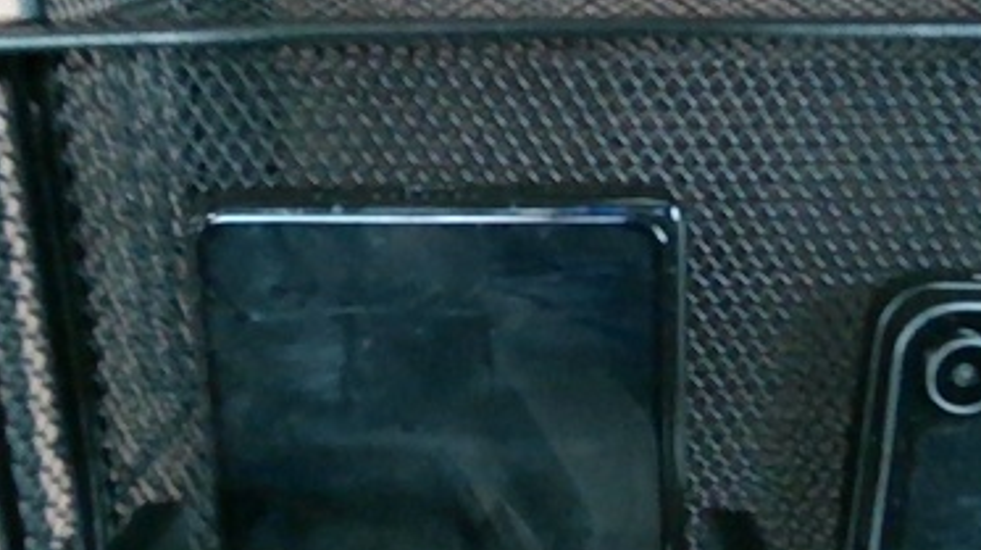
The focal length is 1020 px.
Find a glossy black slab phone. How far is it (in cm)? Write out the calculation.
Pixel: (443, 380)
Edges: (222, 501), (677, 501)
Apparent size = 677 - 222 = 455 px
Real size ≈ 7.0 cm
Depth = focal length · real size / apparent size = 1020 · 7.0 / 455 = 15.7 cm
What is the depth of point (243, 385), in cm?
15.2
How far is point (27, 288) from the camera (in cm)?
15.4
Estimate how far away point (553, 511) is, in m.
0.16
